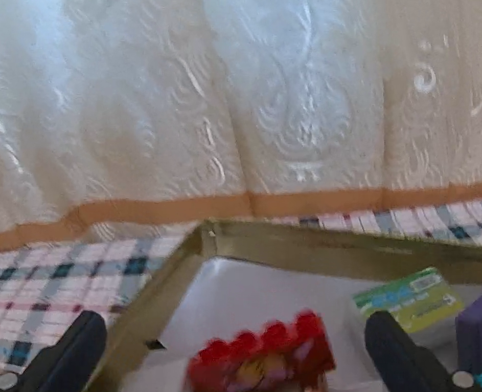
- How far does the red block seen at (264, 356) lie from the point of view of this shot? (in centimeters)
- The red block seen at (264, 356) sits about 11.6 centimeters away.
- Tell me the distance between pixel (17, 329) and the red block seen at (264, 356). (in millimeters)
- It's about 230 millimeters.
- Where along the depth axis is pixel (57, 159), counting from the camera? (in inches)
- Maybe 11.9 inches.
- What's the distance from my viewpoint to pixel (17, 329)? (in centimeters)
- About 20.4 centimeters.
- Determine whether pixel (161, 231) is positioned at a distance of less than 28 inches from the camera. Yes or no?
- Yes.
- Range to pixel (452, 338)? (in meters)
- It's about 0.152 meters away.
